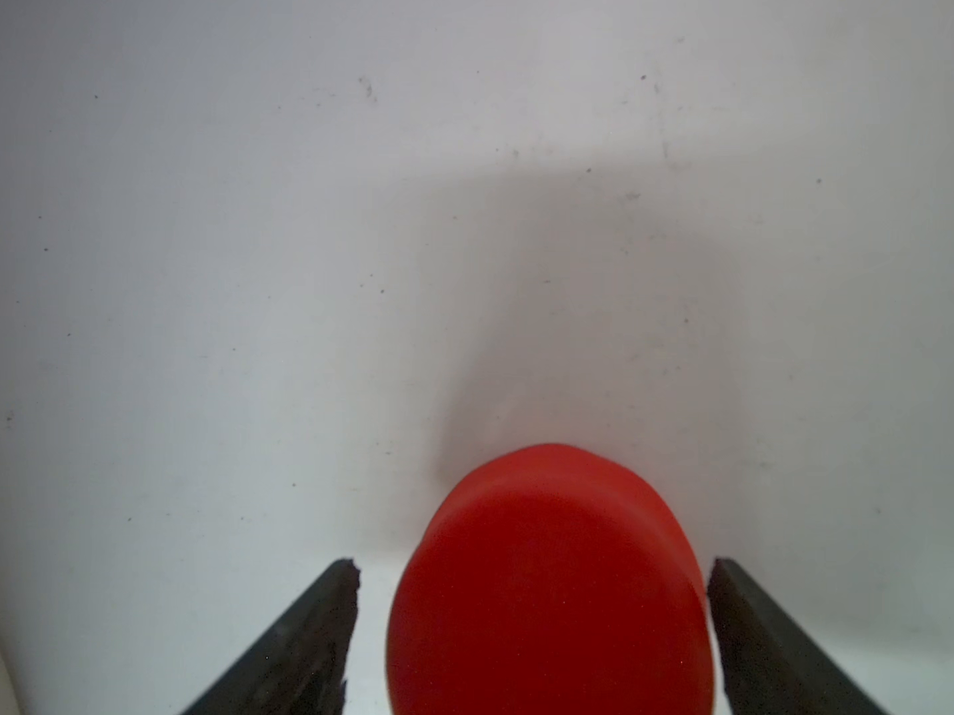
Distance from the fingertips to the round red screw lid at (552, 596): 0.9 centimeters.
